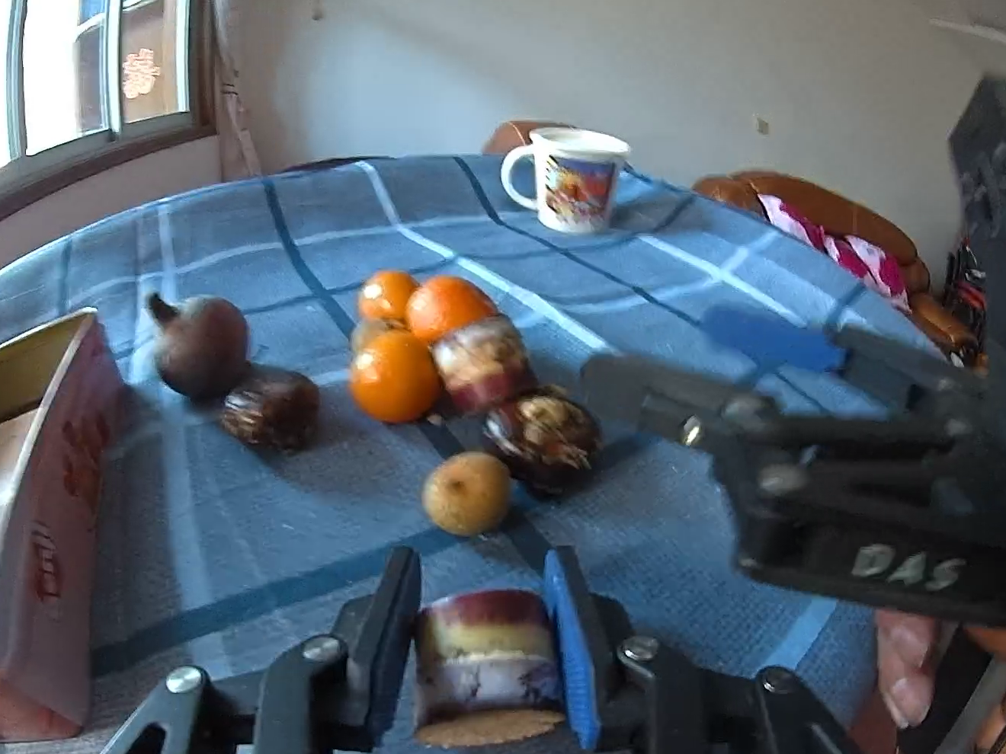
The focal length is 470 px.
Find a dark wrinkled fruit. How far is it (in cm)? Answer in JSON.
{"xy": [272, 407], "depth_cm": 15.8}
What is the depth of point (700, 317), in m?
0.292
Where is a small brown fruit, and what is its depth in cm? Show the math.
Pixel: (466, 493)
Edges: (422, 494), (510, 494)
Span in pixels = 510 - 422 = 88 px
Physical span ~ 2.7 cm
Distance = focal length * physical span / span in pixels = 470 * 2.7 / 88 = 14.4 cm
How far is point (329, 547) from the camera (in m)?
0.139
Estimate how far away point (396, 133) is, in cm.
201.8
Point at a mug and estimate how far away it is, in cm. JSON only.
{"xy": [577, 163], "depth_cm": 36.7}
